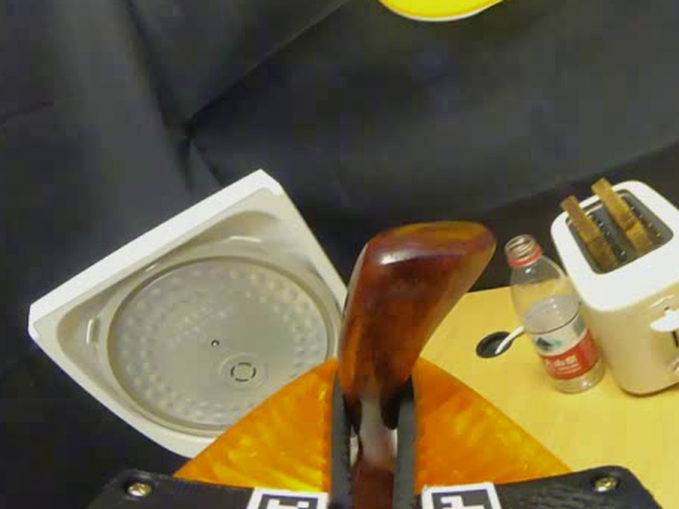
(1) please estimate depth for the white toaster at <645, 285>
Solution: The camera is 34cm from the white toaster at <645, 285>.
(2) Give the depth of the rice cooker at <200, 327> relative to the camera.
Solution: It's 35cm away.
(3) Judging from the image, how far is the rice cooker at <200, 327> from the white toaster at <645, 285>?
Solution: That's roughly 35cm.
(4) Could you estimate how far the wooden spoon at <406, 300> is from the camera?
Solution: It's roughly 9cm from the lens.
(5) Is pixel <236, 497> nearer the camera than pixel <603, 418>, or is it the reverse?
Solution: Pixel <236, 497>, by the look of it.
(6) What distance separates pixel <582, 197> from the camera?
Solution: The camera is 58cm from pixel <582, 197>.
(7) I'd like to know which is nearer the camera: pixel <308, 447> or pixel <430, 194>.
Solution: Going with pixel <308, 447>.
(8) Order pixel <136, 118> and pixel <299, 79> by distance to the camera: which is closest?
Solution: It's pixel <299, 79>.
